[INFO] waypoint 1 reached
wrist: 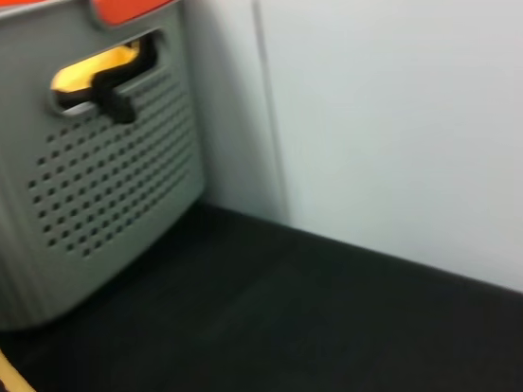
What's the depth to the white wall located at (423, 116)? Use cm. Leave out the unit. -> 41.6
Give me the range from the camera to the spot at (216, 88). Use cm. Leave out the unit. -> 53.2
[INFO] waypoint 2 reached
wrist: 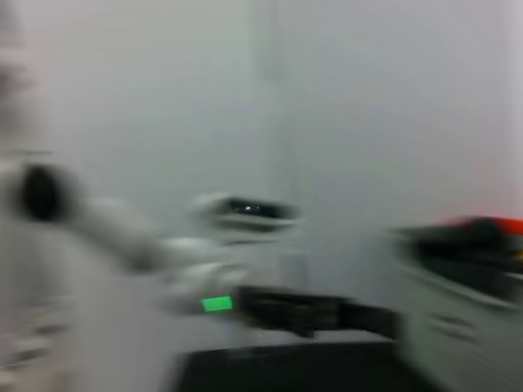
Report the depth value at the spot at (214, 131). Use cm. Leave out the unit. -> 73.5
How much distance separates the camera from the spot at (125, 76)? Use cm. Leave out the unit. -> 71.4
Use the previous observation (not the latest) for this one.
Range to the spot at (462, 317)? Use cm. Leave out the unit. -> 39.2
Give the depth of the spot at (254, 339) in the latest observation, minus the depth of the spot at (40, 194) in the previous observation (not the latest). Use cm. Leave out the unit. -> 39.7
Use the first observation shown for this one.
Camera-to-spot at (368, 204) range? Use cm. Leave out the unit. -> 48.5
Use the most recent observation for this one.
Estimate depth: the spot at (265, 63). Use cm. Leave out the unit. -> 73.1
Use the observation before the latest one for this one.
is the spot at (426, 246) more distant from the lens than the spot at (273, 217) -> No
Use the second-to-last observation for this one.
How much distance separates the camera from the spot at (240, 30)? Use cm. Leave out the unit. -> 48.5
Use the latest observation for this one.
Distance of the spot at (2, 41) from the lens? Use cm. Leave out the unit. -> 69.0
